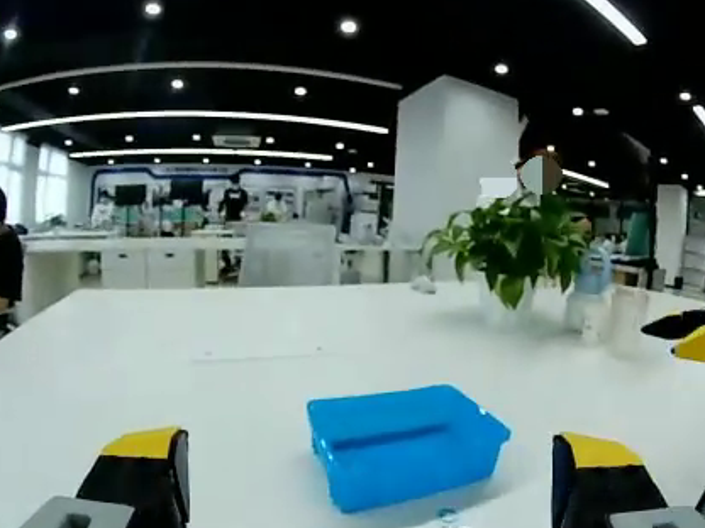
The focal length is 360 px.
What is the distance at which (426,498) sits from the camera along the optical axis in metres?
0.27

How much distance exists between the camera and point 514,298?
0.73m

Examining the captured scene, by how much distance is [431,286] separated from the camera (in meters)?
1.21

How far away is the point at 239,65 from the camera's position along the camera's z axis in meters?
3.27

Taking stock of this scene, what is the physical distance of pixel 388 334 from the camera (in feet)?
2.44

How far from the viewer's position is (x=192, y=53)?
2.92 meters

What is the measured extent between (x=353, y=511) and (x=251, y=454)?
12.9 centimetres

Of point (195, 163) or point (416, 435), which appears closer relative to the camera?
point (416, 435)

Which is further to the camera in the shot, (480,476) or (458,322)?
(458,322)

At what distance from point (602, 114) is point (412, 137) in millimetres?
2440

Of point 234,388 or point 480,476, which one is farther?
point 234,388

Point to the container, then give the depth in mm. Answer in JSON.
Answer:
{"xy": [405, 444], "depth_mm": 345}

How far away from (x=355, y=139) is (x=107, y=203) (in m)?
4.03

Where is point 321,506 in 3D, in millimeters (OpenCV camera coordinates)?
(-30, 207, 254)

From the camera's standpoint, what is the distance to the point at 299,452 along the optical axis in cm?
33.4

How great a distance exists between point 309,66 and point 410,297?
3288mm

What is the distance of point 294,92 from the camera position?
4186 millimetres

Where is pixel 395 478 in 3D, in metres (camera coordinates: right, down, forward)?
(0.032, 0.169, 0.245)
